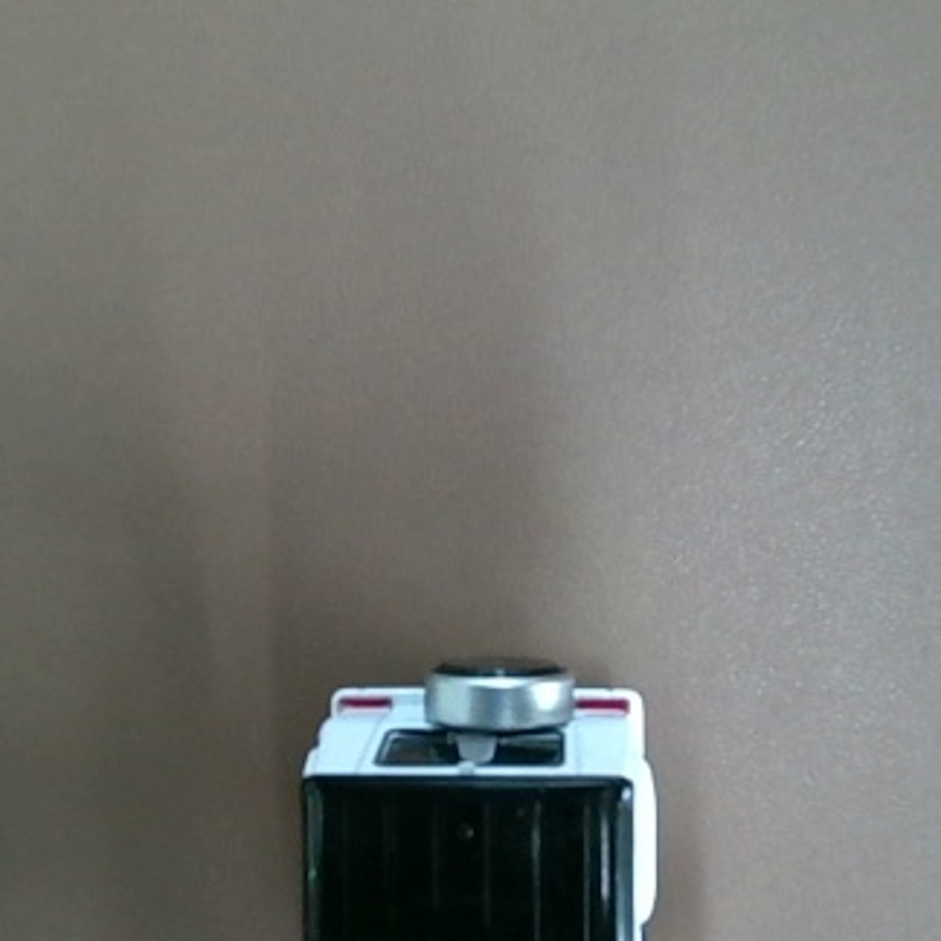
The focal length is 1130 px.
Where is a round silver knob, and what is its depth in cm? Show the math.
Pixel: (483, 692)
Edge pixels: (425, 697), (573, 697)
Size in the image = 573 - 425 = 148 px
Real size ≈ 2.0 cm
Depth = focal length · real size / size in the image = 1130 · 2.0 / 148 = 15.3 cm
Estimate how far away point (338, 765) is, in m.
0.146
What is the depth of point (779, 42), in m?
0.184
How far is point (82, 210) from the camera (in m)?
0.189
